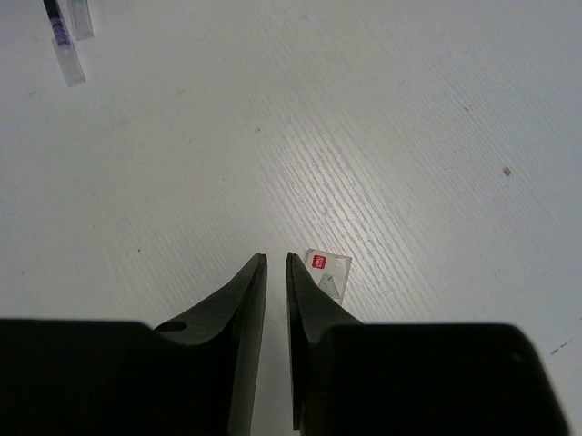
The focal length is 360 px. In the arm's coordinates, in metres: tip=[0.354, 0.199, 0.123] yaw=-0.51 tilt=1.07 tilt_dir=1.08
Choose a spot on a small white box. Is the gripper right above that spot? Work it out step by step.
Small white box: at (328, 268)
Going straight down, the gripper lands at: (287, 274)
Offset right in the image ~ 0.028 m
Offset up in the image ~ 0.003 m
Image right, in the arm's axes = (cos(yaw), sin(yaw)) = (cos(-0.51), sin(-0.51)) = (0.873, -0.488)
Image up, in the arm's axes = (-sin(yaw), cos(yaw)) = (0.488, 0.873)
Move = offset right * image right + offset up * image up = 0.028 * (0.873, -0.488) + 0.003 * (0.488, 0.873) = (0.026, -0.011) m
Target = tip + move = (0.354, 0.199) + (0.026, -0.011) = (0.380, 0.188) m
Length of the move = sqrt(0.026**2 + (-0.011)**2) = 0.028 m
Lined up (within 0.02 m)? 0.028 >= 0.02, so no
